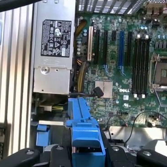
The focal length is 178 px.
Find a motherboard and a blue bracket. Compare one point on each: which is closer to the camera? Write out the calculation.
Motherboard: at (137, 62), depth ≈ 45.8 cm
Blue bracket: at (84, 134), depth ≈ 11.4 cm
Compare the depths: 11.4 < 45.8
Closer: blue bracket
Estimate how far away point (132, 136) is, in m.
0.473
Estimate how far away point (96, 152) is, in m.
0.113
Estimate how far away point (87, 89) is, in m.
0.462
